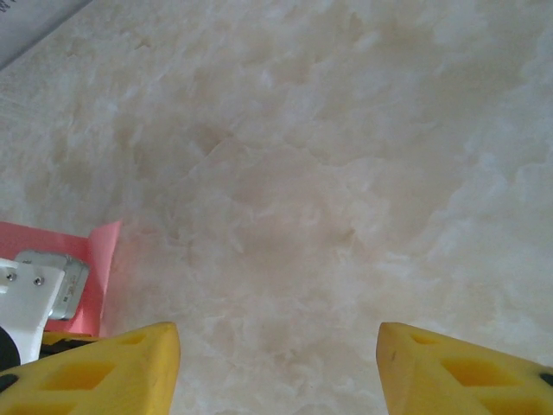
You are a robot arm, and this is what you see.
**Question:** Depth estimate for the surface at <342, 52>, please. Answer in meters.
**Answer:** 0.235m

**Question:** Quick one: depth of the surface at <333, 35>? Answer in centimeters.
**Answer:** 24.1cm

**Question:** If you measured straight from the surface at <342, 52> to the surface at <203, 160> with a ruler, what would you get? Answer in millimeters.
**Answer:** 138mm

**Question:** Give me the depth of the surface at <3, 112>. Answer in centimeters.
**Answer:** 55.0cm

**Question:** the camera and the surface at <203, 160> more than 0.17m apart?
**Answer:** yes

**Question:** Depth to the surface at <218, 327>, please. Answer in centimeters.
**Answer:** 25.4cm

